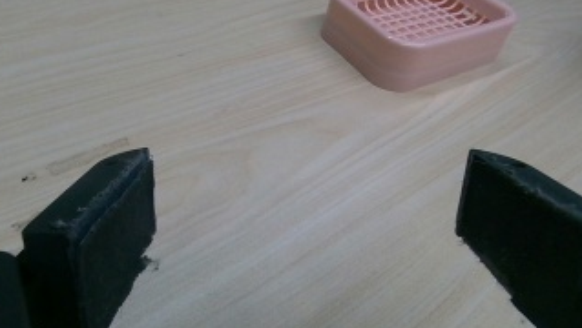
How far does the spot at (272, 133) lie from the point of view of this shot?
0.220 m

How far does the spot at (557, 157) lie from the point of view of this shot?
0.242 m

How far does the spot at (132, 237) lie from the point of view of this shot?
0.082 m

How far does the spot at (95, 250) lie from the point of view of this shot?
0.067 m

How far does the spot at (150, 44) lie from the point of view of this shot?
0.256 m

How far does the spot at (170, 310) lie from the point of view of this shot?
0.153 m

